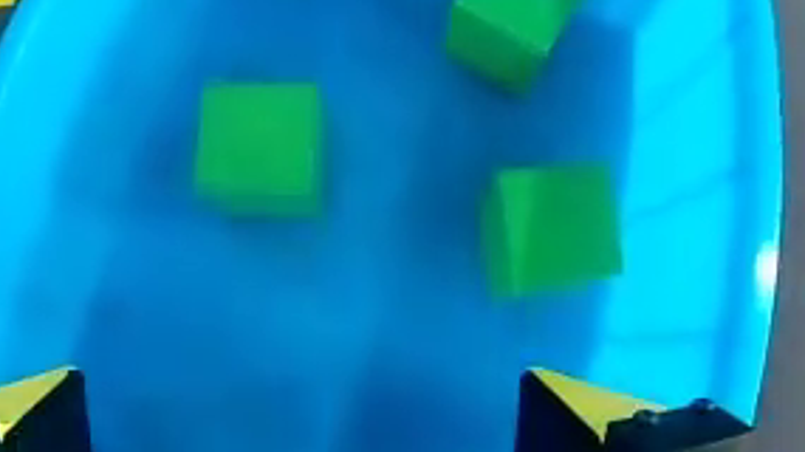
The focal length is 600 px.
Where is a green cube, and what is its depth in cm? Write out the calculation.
Position in the image: (258, 162)
Endpoints: (199, 149), (320, 149)
Size in the image = 320 − 199 = 121 px
Physical size ≈ 3.0 cm
Depth = focal length × physical size / size in the image = 600 × 3.0 / 121 = 14.9 cm
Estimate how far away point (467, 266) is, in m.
0.164
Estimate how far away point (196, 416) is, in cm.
15.9
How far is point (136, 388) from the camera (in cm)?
16.2
